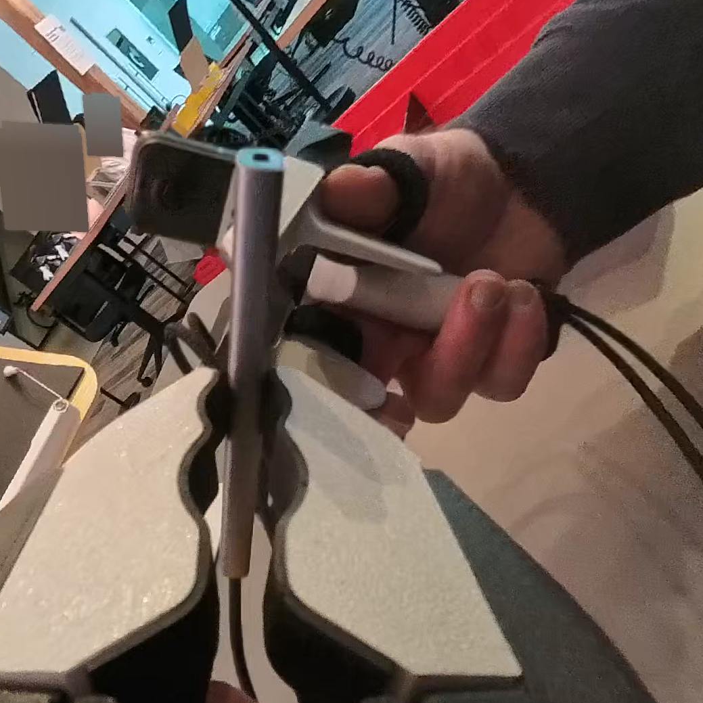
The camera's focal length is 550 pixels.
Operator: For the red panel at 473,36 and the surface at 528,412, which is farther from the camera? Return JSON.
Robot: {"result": "red panel at 473,36"}
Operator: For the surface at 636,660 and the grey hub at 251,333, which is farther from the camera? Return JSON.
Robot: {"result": "surface at 636,660"}
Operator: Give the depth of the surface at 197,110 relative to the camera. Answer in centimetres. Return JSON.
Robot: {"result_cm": 352.0}
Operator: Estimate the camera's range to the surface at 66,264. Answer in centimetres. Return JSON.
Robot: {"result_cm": 238.4}
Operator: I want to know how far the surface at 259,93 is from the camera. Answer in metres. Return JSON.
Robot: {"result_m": 4.537}
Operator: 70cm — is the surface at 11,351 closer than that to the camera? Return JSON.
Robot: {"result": true}
